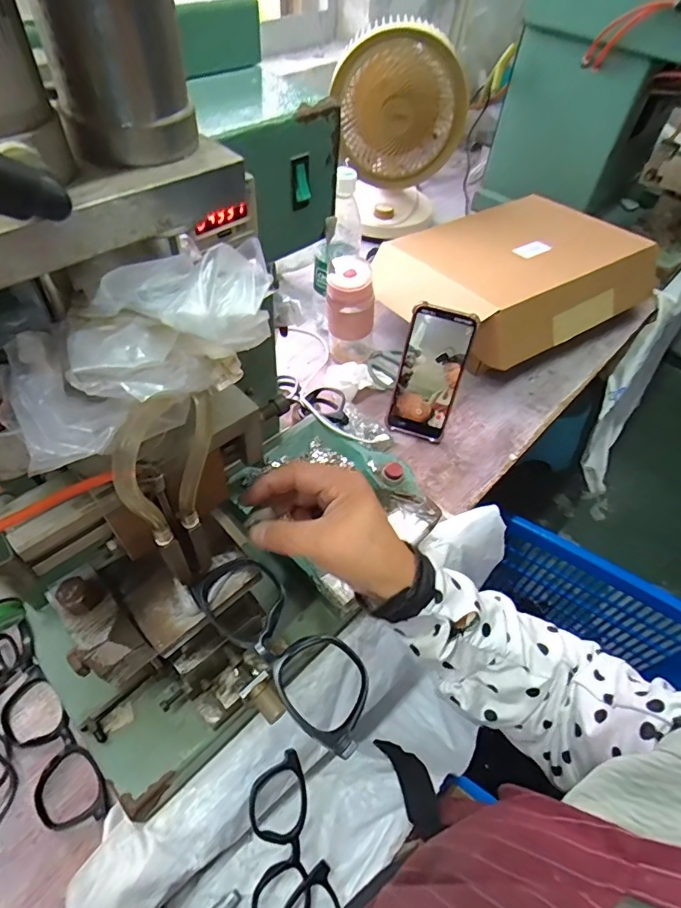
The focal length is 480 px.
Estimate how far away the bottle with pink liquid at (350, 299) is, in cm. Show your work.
Edge pixels: (349, 255), (349, 342)
Real size across the line of sight ~ 11.9 cm
Size in pixels = 342 - 255 = 87 px
Distance = focal length * real size / size in pixels = 480 * 11.9 / 87 = 65.7 cm
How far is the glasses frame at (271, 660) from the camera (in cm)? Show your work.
Edge pixels: (203, 575), (354, 750)
Real size across the line of sight ~ 13.7 cm
Size in pixels = sqrt((354 - 203)**2 + (750 - 575)**2) = 231 px
Distance = focal length * real size / size in pixels = 480 * 13.7 / 231 = 28.5 cm
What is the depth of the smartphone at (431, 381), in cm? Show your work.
Edge pixels: (448, 309), (413, 436)
Real size across the line of sight ~ 16.5 cm
Size in pixels = sqrt((448 - 413)**2 + (436 - 309)**2) = 132 px
Distance = focal length * real size / size in pixels = 480 * 16.5 / 132 = 60.0 cm
